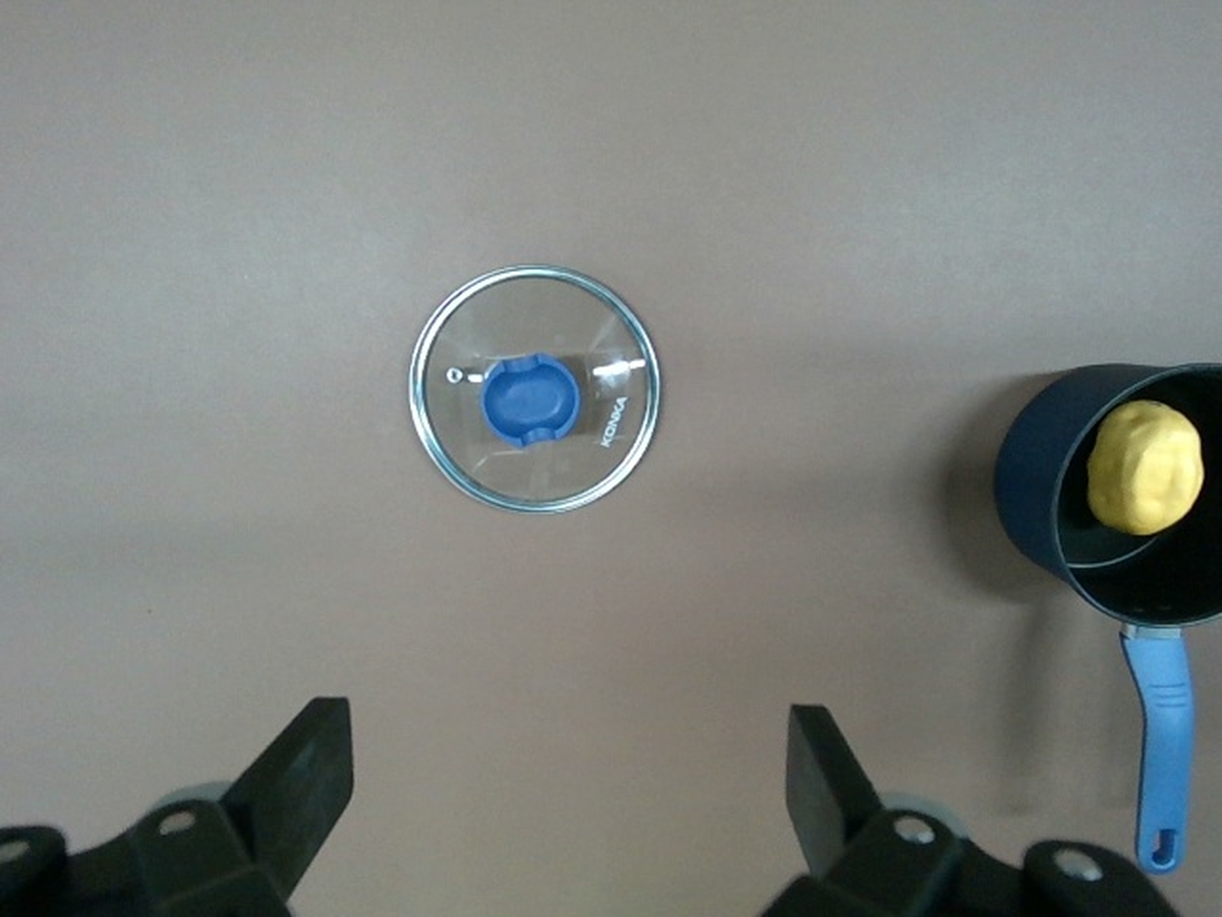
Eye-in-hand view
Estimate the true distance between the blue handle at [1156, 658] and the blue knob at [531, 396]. Close to 44.0 cm.
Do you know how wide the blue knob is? Something like 6.1 cm.
